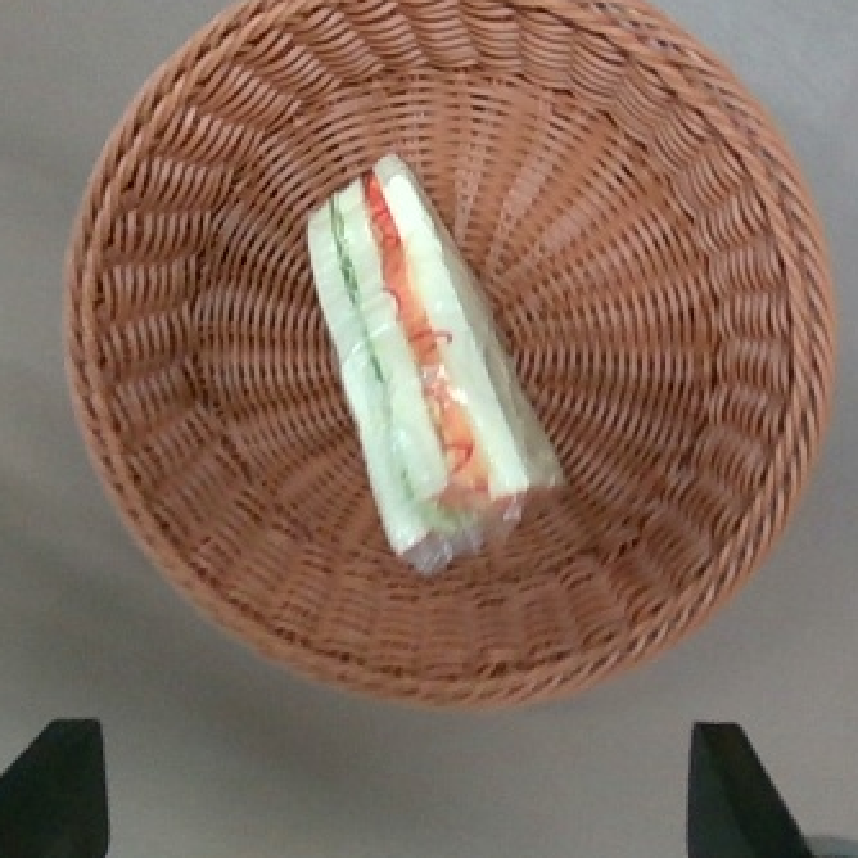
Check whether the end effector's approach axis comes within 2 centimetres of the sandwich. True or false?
False.

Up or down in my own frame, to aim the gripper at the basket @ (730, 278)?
Up.

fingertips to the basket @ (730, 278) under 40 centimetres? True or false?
True.

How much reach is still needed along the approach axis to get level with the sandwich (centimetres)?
17.8 centimetres.

